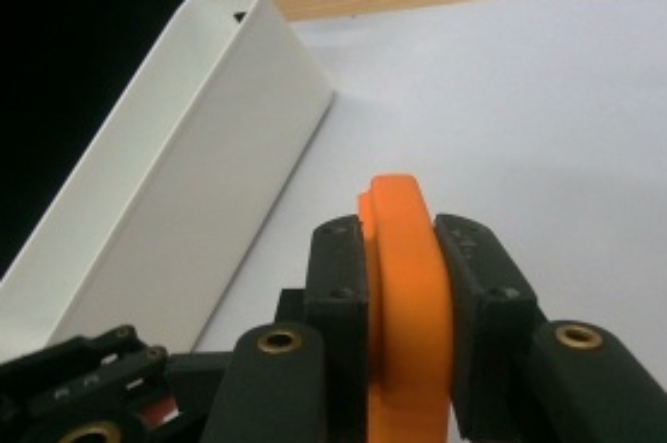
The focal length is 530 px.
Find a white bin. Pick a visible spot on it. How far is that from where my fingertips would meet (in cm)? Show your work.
Where the fingertips would meet: at (401, 302), depth: about 11.2 cm
White bin: at (164, 201), depth: about 30.9 cm
Ahead = object depth - fingertip depth = 30.9 - 11.2 = 19.7 cm
Right of the fingertips: about -12.4 cm
Down from the fingertips: about -4.8 cm
Distance = sqrt(ahead^2 + right^2 + down^2) = sqrt(19.7^2 + (-12.4)^2 + (-4.8)^2) = 23.8 cm
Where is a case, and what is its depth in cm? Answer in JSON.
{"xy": [405, 225], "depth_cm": 10.1}
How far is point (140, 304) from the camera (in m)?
0.314
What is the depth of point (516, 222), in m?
0.267
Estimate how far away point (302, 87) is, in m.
0.363
